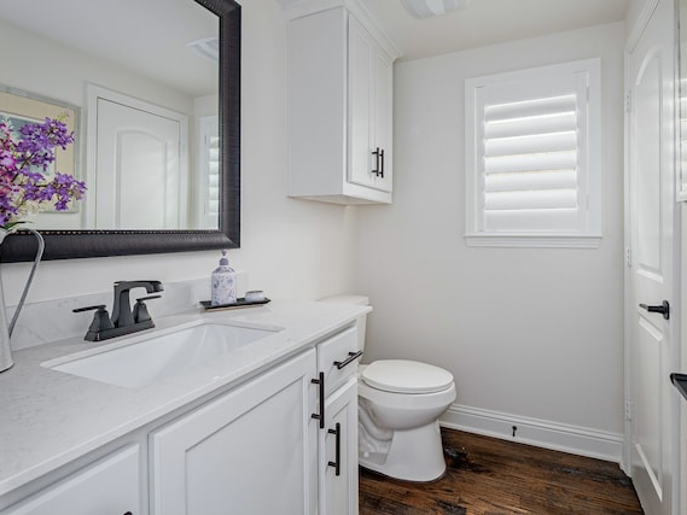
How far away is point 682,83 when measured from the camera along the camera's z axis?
4.19 ft

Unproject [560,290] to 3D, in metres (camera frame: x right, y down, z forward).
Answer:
(1.19, 0.18, 2.26)

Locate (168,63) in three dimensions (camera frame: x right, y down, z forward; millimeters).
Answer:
(-600, -666, 1395)

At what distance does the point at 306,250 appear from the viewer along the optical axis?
2203 millimetres

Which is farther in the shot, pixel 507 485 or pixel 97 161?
pixel 507 485

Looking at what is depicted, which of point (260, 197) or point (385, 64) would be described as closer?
point (260, 197)

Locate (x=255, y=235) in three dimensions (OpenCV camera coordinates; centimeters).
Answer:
(-39, -10, 182)

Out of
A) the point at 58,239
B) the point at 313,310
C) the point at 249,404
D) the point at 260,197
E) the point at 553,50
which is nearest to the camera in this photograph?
the point at 249,404

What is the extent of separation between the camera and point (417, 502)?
1812 mm

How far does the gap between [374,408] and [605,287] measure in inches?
53.7

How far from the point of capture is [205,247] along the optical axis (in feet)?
5.01

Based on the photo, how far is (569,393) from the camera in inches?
89.0

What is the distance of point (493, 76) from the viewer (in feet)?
7.77

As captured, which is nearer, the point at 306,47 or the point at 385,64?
the point at 306,47

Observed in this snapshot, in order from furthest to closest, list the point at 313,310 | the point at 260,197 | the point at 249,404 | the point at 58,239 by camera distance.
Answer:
the point at 260,197 → the point at 313,310 → the point at 58,239 → the point at 249,404

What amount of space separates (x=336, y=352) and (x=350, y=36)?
147 cm

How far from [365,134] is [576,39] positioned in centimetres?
126

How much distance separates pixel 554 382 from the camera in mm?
2292

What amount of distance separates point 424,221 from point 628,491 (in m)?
1.67

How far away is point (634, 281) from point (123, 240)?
2.12 meters

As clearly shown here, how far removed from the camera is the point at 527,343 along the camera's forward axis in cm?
235

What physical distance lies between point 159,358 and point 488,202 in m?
1.95

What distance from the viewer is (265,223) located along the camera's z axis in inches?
74.0
